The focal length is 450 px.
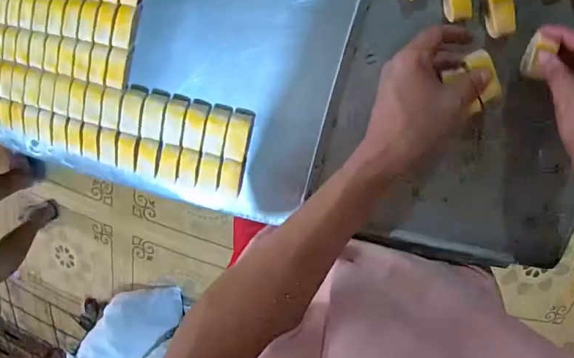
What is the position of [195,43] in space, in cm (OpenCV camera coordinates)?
(-10.5, -14.4, 47.2)

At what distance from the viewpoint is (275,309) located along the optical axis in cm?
34.1

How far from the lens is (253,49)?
1.529 feet

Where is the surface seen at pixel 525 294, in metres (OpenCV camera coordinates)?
(0.824, 0.432, 1.402)

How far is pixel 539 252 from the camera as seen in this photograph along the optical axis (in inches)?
19.07

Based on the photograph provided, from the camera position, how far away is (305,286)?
0.358 metres

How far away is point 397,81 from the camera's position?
36.2 cm

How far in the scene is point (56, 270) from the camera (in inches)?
68.55

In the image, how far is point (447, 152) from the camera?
18.30 inches

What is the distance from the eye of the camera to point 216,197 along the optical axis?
1.721ft

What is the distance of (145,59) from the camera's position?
49.1cm
